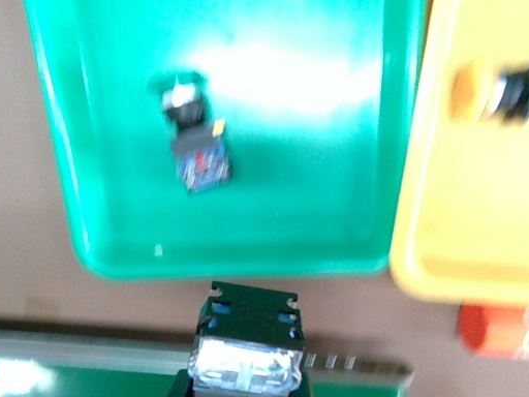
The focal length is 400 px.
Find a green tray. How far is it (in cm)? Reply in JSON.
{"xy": [296, 72], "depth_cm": 28.1}
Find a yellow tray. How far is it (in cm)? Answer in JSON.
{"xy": [498, 221], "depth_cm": 31.3}
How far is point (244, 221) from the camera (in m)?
0.32
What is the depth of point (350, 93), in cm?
28.4
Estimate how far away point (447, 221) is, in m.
0.31
